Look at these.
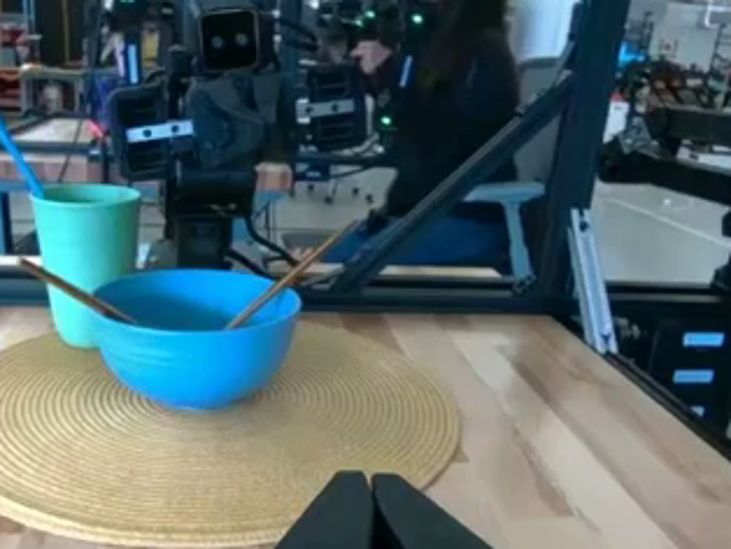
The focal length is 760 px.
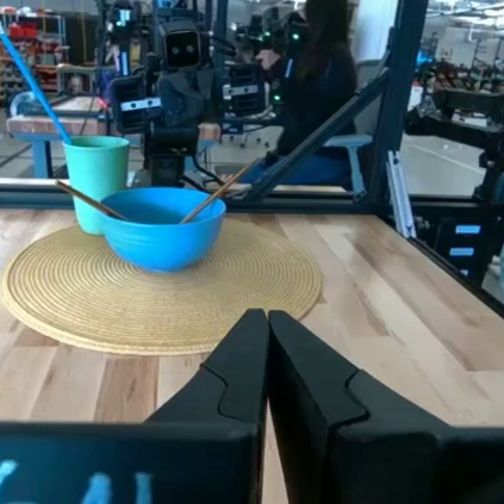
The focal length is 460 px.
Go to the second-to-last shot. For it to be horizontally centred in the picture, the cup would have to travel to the right.
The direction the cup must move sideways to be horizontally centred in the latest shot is right.
